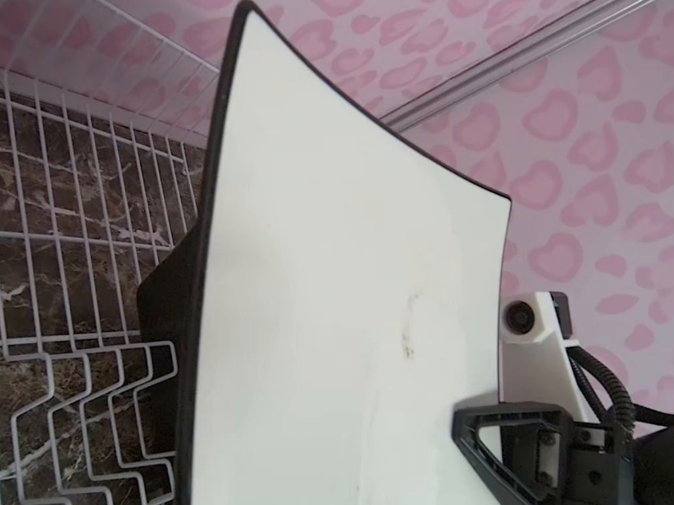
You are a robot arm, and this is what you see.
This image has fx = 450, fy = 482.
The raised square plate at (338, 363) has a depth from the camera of 0.170m.
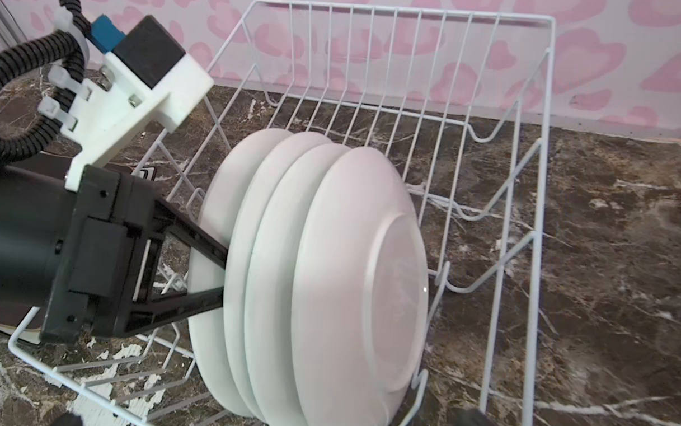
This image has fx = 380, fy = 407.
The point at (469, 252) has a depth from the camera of 0.408m.
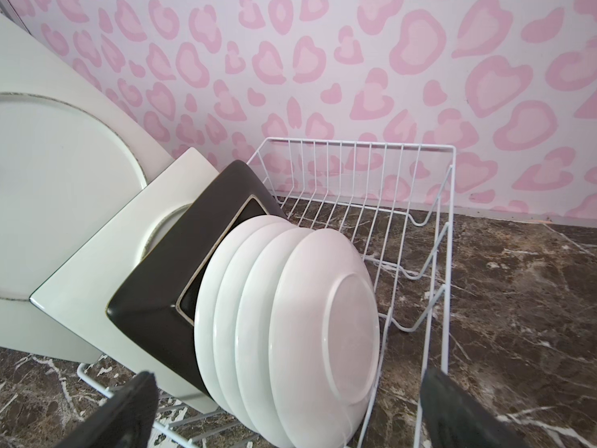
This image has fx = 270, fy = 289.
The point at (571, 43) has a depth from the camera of 0.341m.
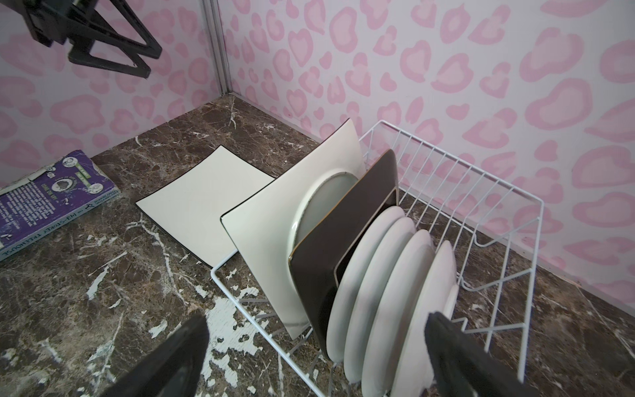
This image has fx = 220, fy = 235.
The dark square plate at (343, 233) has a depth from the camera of 0.214m.
